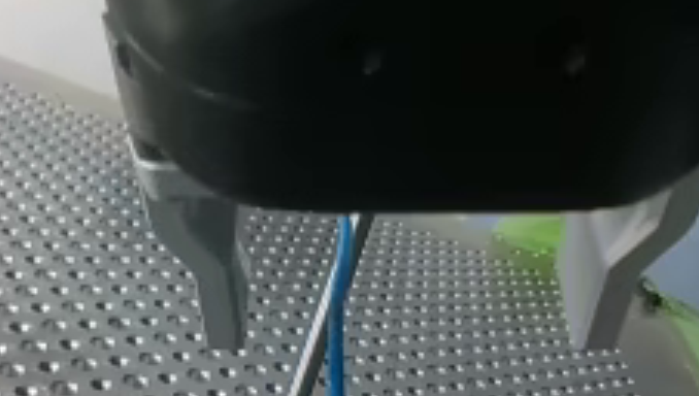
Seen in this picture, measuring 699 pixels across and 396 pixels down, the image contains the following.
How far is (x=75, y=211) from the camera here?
1.582 feet

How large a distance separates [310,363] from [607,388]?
236 mm

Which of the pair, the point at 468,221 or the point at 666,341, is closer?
the point at 666,341

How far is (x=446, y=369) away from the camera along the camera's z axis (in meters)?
0.446

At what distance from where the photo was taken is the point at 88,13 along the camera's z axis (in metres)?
1.154

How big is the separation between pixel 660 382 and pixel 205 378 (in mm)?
280

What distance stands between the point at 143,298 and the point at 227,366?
0.058 m

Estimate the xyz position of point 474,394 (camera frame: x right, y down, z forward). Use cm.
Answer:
(5.8, 9.1, 43.1)

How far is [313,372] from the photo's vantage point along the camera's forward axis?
314mm

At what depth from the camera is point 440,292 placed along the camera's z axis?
54.4 centimetres

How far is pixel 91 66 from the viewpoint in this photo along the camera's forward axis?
3.842ft

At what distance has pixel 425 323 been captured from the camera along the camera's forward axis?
0.492 meters

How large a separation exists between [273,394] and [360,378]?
5.1 centimetres

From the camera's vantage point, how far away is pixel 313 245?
21.62 inches

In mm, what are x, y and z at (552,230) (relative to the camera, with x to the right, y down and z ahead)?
(148, 24, 688)

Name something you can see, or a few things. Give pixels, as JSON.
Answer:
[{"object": "blue cable", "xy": [335, 360]}]
